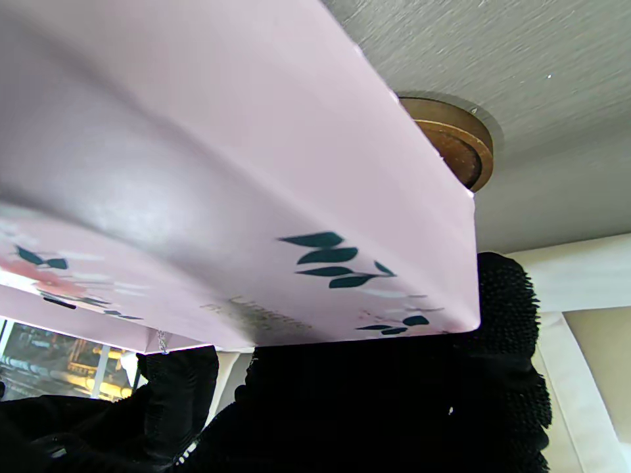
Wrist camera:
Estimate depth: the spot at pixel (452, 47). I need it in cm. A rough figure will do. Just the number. 17
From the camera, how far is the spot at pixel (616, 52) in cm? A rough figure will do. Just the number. 16
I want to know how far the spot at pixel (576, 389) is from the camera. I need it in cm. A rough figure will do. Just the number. 33
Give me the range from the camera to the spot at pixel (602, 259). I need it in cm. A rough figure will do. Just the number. 36
